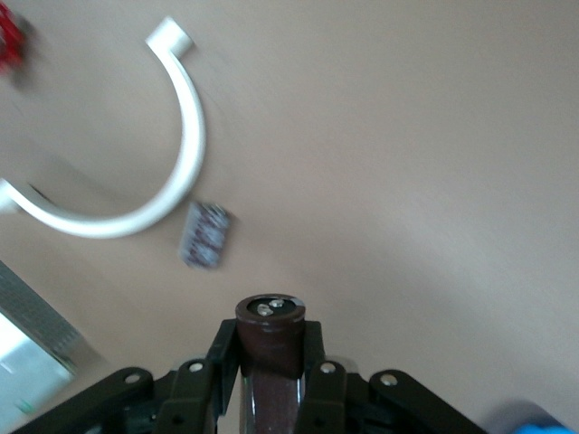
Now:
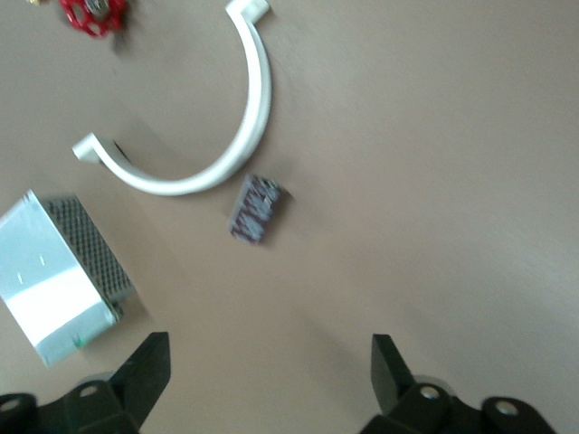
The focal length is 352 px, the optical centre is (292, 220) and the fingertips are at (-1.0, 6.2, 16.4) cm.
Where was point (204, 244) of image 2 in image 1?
[154, 276]
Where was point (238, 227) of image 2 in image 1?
[192, 256]
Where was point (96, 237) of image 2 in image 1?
[24, 290]
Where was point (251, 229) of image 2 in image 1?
[205, 256]
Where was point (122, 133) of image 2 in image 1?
[40, 174]
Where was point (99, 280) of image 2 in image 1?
[40, 335]
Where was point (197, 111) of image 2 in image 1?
[127, 146]
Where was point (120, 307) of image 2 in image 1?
[71, 359]
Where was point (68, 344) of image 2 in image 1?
[12, 413]
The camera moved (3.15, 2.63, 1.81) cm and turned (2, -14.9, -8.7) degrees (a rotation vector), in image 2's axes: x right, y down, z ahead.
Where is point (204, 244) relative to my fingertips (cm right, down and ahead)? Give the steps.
Match in image 1: (154, 276)
Lens distortion: small
Corrected for the turn = (154, 276) rotated by (-2, 14.9, 8.7) degrees = (244, 271)
Shift in x = 244 − 204 = 40 px
Pixels from centre = 244 − 292 = -48 px
Depth = (focal length × move right − pixels from centre × move ahead) ÷ shift = (352 × 3.15 − (-48) × 1.81) ÷ 40 = (1108.8 − (-86.88)) ÷ 40 = 1195.68 ÷ 40 = 29.9 cm
Right of the camera = (x − centre x) × depth ÷ focal length = (204 − 292) × 29.9 ÷ 352 = -7.5 cm
Down from the camera = (y − centre y) × depth ÷ focal length = (244 − 220) × 29.9 ÷ 352 = 2.0 cm
From the fingertips = (right, down, depth) − fingertips = (-7.5, 2.0, 29.9) − (-1.0, 6.2, 16.4) = (-6.5, -4.2, 13.5) cm
Between the fingers? no
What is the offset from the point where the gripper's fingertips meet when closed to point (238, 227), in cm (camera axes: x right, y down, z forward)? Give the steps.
Match in image 1: (192, 256)
Lens distortion: small
Corrected for the turn = (192, 256) rotated by (-2, 14.9, 8.7) degrees = (281, 259)
Shift in x = 281 − 238 = 43 px
Pixels from centre = 281 − 292 = -11 px
Depth = (focal length × move right − pixels from centre × move ahead) ÷ shift = (352 × 3.15 − (-11) × 1.81) ÷ 43 = (1108.8 − (-19.91)) ÷ 43 = 1128.71 ÷ 43 = 26.2 cm
Right of the camera = (x − centre x) × depth ÷ focal length = (238 − 292) × 26.2 ÷ 352 = -4.0 cm
Down from the camera = (y − centre y) × depth ÷ focal length = (227 − 220) × 26.2 ÷ 352 = 0.5 cm
From the fingertips = (right, down, depth) − fingertips = (-4.0, 0.5, 26.2) − (-1.0, 6.2, 16.4) = (-3.0, -5.7, 9.8) cm
Between the fingers? no
